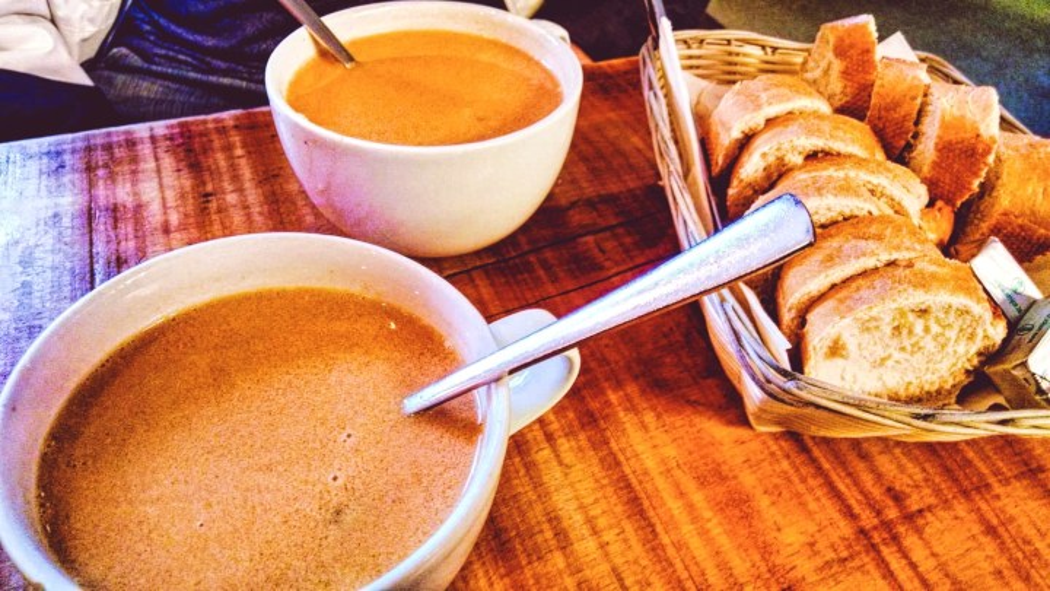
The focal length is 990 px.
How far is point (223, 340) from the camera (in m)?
0.285
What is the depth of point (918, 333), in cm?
33.7
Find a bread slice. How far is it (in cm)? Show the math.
Pixel: (903, 331)
Opposite edges: (802, 348), (1002, 317)
Size in pixels = √((1002 − 802)² + (348 − 317)²) = 202 px
Actual size ≈ 6.9 cm
Distance from the camera = focal length × actual size ÷ size in pixels = 990 × 6.9 ÷ 202 = 33.8 cm
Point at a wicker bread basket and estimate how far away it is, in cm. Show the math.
Pixel: (737, 302)
Opposite edges: (655, 37), (885, 437)
Size in pixels = √((885 − 655)² + (437 − 37)²) = 461 px
Actual size ≈ 15.2 cm
Distance from the camera = focal length × actual size ÷ size in pixels = 990 × 15.2 ÷ 461 = 32.6 cm
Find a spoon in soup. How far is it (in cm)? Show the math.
Pixel: (643, 294)
Opposite edges: (401, 410), (810, 218)
Size in pixels = √((810 − 401)² + (410 − 218)²) = 452 px
Actual size ≈ 11.4 cm
Distance from the camera = focal length × actual size ÷ size in pixels = 990 × 11.4 ÷ 452 = 25.0 cm
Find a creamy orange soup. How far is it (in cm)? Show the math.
Pixel: (257, 450)
Opposite edges: (43, 498), (471, 402)
Size in pixels = √((471 − 43)² + (498 − 402)²) = 439 px
Actual size ≈ 11.5 cm
Distance from the camera = focal length × actual size ÷ size in pixels = 990 × 11.5 ÷ 439 = 25.9 cm
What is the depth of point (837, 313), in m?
0.334
